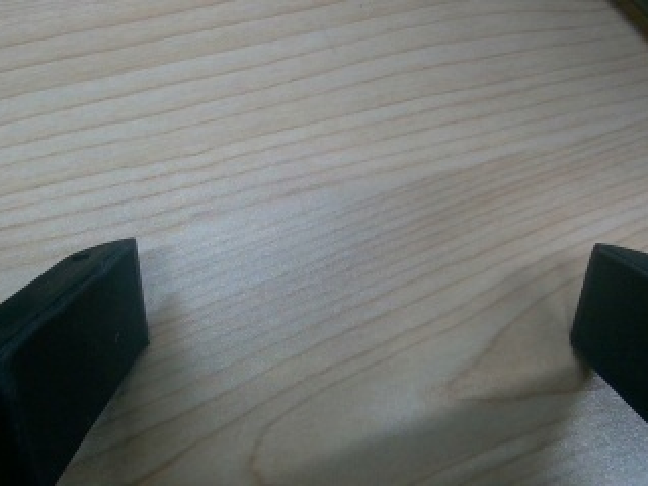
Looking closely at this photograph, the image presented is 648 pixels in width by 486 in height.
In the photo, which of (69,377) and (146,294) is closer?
(69,377)

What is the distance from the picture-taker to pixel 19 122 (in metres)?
0.121

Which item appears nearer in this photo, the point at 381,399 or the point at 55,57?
the point at 381,399

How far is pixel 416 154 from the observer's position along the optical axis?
0.392 feet

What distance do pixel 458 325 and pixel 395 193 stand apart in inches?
1.44

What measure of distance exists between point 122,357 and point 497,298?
0.081 meters

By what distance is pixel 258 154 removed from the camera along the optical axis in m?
0.118

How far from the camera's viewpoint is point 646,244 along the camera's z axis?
0.360ft

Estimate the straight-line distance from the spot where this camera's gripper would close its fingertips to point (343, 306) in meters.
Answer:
0.014

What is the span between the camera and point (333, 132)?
122 millimetres

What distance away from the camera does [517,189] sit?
0.379 ft

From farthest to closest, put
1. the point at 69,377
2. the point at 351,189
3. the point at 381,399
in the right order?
the point at 351,189 → the point at 381,399 → the point at 69,377

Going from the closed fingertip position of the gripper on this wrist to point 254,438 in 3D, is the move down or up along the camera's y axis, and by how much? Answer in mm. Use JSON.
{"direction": "down", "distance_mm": 33}

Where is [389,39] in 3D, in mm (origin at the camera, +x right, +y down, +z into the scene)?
(21, -64, 137)

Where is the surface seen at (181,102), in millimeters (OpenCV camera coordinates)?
(-41, -40, 125)

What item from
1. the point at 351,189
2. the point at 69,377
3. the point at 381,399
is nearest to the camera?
the point at 69,377

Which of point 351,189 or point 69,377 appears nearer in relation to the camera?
point 69,377

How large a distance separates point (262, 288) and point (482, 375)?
0.053 m

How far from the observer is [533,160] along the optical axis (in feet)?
0.392

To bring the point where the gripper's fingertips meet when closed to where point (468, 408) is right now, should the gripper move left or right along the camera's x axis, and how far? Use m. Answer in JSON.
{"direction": "right", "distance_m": 0.023}

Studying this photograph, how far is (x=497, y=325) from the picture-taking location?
0.330ft

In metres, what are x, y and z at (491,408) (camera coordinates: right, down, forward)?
(0.035, 0.035, 0.093)

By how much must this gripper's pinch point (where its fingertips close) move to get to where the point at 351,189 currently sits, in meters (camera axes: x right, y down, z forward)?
(-0.001, -0.022, 0.001)

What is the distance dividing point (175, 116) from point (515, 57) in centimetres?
10.4

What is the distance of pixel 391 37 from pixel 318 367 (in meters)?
0.103

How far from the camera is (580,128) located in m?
0.124

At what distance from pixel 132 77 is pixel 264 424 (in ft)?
0.343
